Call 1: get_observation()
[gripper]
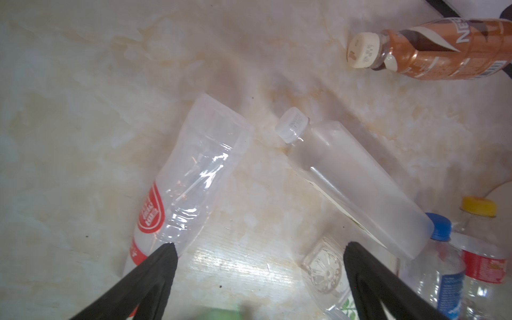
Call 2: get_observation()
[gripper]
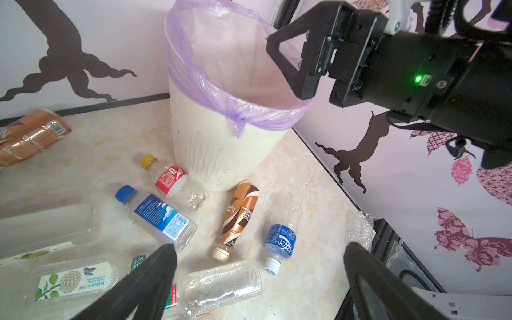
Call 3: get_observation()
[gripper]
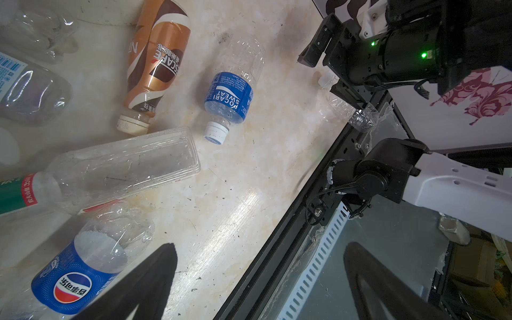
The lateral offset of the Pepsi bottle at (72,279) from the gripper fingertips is 17.0 centimeters left.
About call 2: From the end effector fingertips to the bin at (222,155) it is 23.3 centimeters.
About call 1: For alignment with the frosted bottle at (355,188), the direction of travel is right.
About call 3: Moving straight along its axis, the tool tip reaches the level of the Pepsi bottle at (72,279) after 3.8 centimeters.
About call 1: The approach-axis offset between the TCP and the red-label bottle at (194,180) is 5.7 centimeters.
